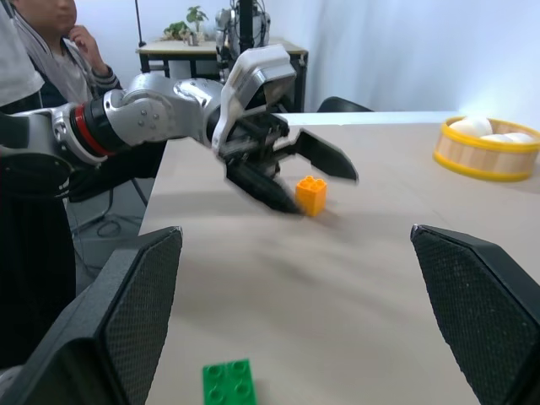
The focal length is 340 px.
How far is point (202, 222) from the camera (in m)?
0.401
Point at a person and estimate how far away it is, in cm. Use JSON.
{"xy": [51, 34], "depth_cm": 99.4}
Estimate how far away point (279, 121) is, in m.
0.307
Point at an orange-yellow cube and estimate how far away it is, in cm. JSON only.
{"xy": [310, 194], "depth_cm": 40.3}
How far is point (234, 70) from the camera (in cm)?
26.5
